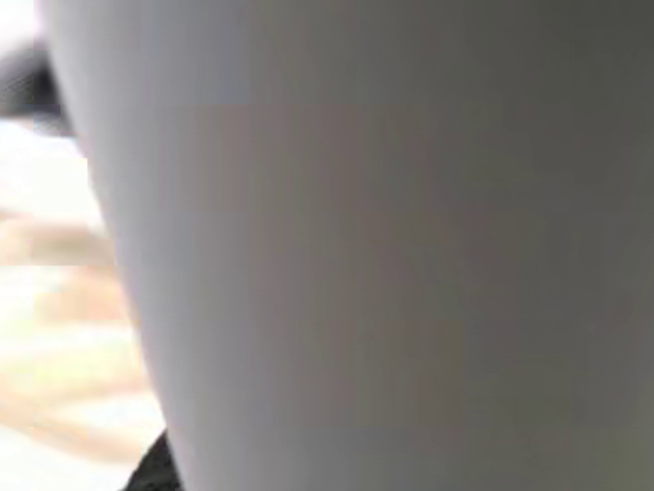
**Tell me how far into the scene the surface at <594, 316> sits, measured from the camera. Report lengths in centimetres. Tell me briefly.**
Along the camera's viewing axis, the surface at <594, 316> is 4.3 centimeters out.

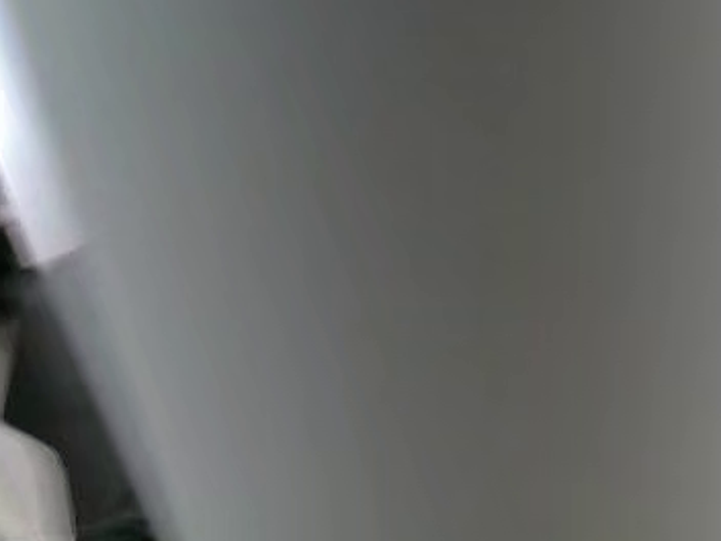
**Tell me how far into the scene the surface at <283, 423> sits, measured from the camera. Report lengths in centimetres. Tell me briefly.**
Along the camera's viewing axis, the surface at <283, 423> is 5.1 centimeters out.

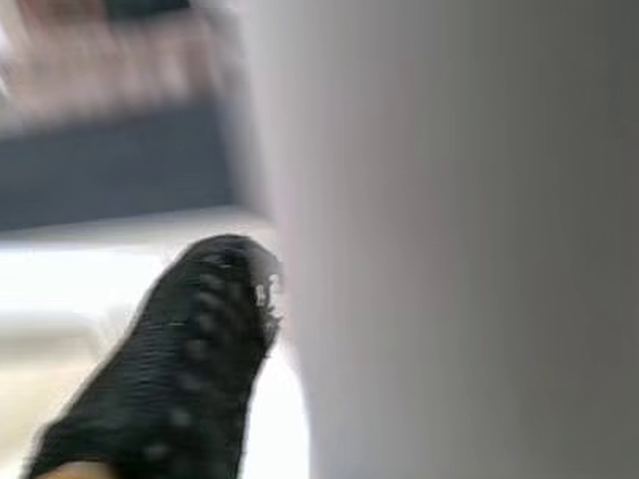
**Tell me how far into the scene the surface at <409, 248> sits, measured from the camera. Report lengths in centimetres. Tell me briefly.**
Along the camera's viewing axis, the surface at <409, 248> is 5.4 centimeters out.

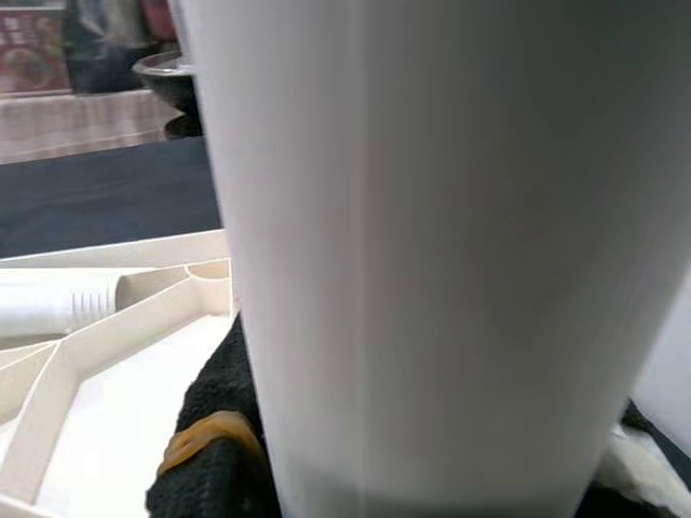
**Tell me how far into the scene the surface at <113, 135> sits, measured from the camera. Report lengths in centimetres. Tell me briefly.**
Along the camera's viewing axis, the surface at <113, 135> is 76.8 centimeters out.

